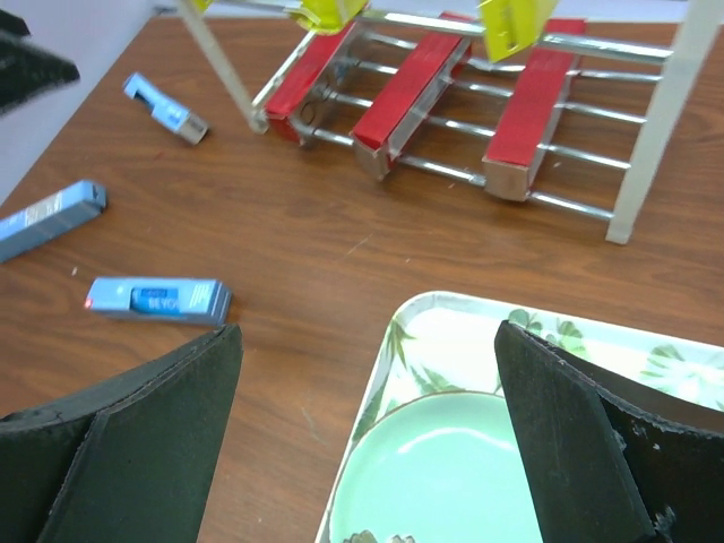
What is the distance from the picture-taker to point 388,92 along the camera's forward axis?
449 millimetres

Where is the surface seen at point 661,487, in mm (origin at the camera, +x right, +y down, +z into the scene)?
(42, 30, 64)

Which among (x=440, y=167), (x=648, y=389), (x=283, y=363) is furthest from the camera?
(x=440, y=167)

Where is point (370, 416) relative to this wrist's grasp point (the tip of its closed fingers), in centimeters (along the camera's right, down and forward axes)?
(0.1, 9.9, 22.7)

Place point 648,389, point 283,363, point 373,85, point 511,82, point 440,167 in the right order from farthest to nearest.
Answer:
1. point 373,85
2. point 511,82
3. point 440,167
4. point 283,363
5. point 648,389

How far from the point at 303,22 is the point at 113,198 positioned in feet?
1.385

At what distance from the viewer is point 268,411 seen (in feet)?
1.356

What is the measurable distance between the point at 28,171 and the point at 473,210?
684mm

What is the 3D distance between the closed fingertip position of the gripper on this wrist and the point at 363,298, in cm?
29.2

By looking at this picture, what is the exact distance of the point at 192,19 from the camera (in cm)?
44.9

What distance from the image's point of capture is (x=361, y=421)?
37.0 centimetres

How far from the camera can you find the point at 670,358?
1.128 ft

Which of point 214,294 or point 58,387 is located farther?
point 58,387

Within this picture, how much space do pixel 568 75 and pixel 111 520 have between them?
465 millimetres

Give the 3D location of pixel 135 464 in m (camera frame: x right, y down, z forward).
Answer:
(-0.045, 0.035, 0.084)

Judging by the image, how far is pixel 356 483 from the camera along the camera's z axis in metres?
0.345

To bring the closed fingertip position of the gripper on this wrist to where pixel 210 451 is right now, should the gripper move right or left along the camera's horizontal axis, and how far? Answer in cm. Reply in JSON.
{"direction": "left", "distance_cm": 4.3}

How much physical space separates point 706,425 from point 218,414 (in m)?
0.113

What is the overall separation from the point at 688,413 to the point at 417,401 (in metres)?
0.293

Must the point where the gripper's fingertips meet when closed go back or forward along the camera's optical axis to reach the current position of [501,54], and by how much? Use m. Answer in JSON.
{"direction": "forward", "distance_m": 0.115}

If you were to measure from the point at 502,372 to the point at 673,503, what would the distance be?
0.079 metres

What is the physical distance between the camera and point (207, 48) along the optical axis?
1.566ft

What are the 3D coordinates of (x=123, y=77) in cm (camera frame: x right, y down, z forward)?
(-41.3, -33.6, 73.6)

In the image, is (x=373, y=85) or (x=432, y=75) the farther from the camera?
(x=373, y=85)

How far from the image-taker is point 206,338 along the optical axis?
4.91 inches

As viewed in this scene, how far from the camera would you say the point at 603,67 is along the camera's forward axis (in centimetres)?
49.5
